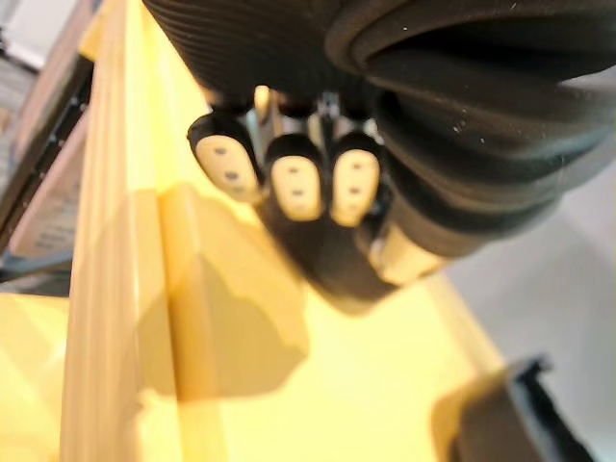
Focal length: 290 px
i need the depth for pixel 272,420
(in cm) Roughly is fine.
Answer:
approximately 11 centimetres
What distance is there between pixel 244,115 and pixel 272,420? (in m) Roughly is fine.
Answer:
approximately 0.11 metres
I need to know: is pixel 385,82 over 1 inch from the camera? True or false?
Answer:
true
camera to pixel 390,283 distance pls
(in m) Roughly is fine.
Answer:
approximately 0.17 metres
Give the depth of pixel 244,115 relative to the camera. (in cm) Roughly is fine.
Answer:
approximately 10 centimetres
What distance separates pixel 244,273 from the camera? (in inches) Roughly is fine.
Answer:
approximately 5 inches
